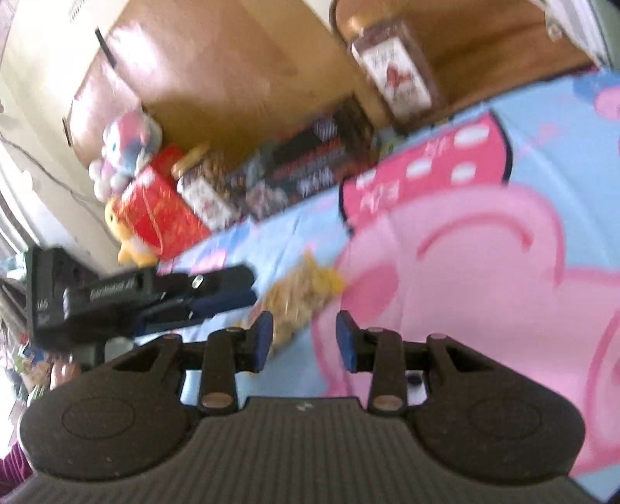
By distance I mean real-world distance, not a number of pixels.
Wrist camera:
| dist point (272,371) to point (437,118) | 33.4cm |
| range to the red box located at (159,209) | 53.7cm |
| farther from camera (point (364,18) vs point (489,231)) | point (364,18) |
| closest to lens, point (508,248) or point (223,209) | point (508,248) |
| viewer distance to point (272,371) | 18.6cm |
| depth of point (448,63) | 34.1cm |
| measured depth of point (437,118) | 30.6cm |
